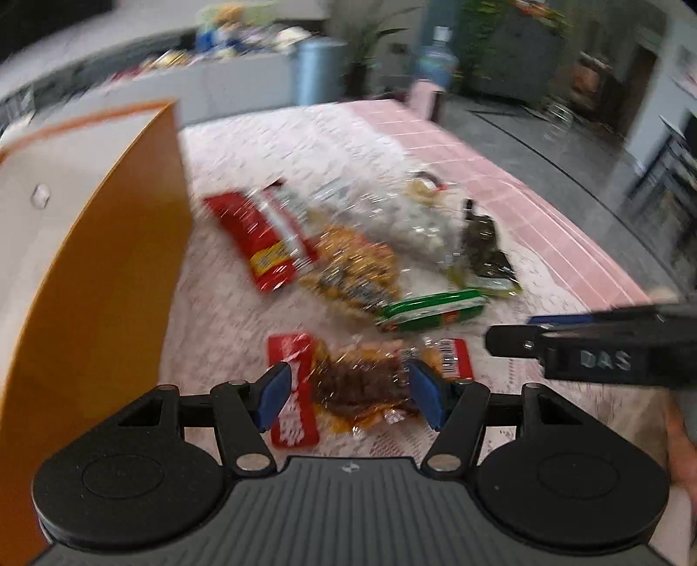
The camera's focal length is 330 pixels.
Relative to the orange box at pixel (109,279), how far back does the red-ended meat packet at pixel (362,383) sit?
[A] 0.034 meters
[B] 0.062 meters
Answer:
[B] 0.062 meters
Please estimate how far the red-ended meat packet at pixel (362,383) lies from pixel (437,270).
[A] 0.128 meters
[B] 0.072 meters
[C] 0.041 meters
[D] 0.023 meters
Answer:
[A] 0.128 meters
Measure the orange box at pixel (109,279) to pixel (390,409), straight line.
[A] 0.570 meters
[B] 0.162 meters
[C] 0.086 meters
[D] 0.304 meters
Answer:
[B] 0.162 meters
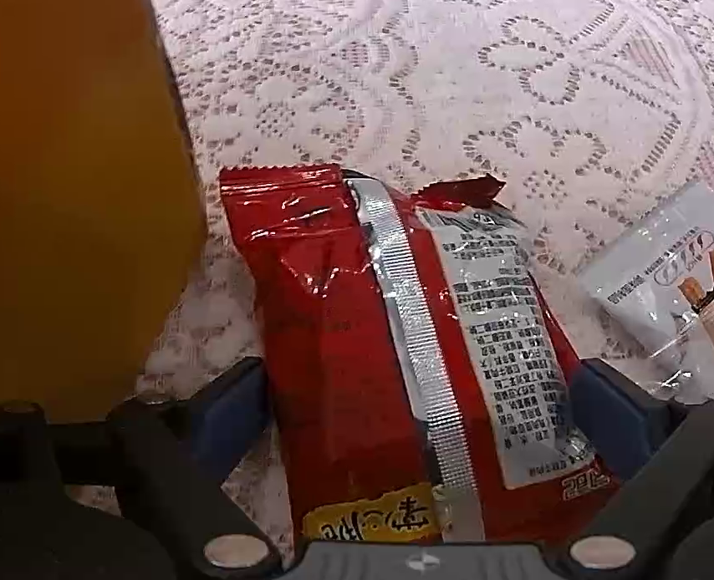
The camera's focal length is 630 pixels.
Relative to pixel (689,467), how far back does pixel (89,400) sit?
[A] 0.070 meters
[B] 0.102 meters
Answer:
[A] 0.070 meters
Please estimate how far pixel (89,400) lies from the glossy red foil packet at pixel (411,333).
[A] 0.151 meters
[B] 0.082 meters
[C] 0.044 meters
Answer:
[B] 0.082 meters
Measure pixel (421,226) to pixel (545,535), straight line.
[A] 0.147 meters
[B] 0.049 meters
[C] 0.254 meters
[D] 0.085 meters
Answer:
[D] 0.085 meters
